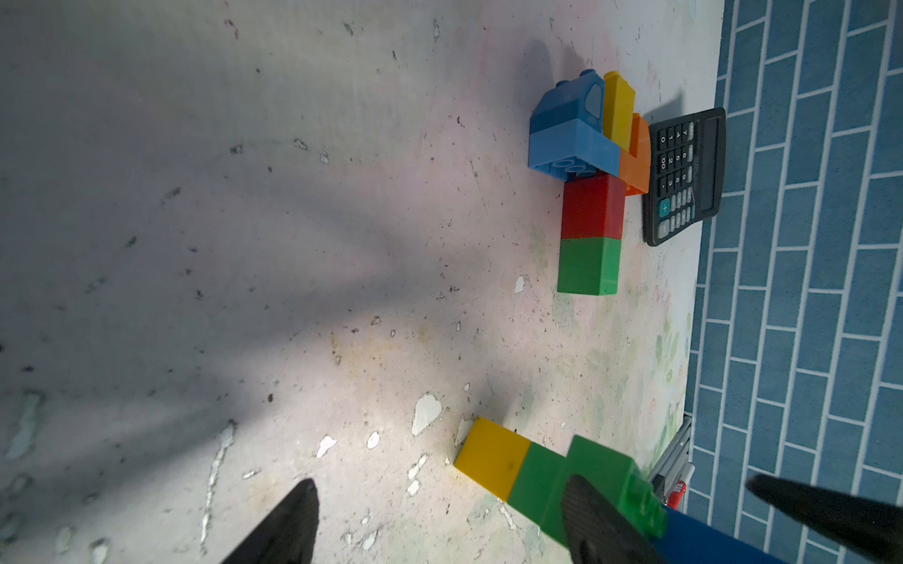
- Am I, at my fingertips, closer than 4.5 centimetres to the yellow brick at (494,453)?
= no
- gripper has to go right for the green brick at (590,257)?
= yes
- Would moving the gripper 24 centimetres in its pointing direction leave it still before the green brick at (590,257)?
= no
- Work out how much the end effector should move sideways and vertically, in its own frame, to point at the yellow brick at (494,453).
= 2.9 centimetres right, then 5.8 centimetres down
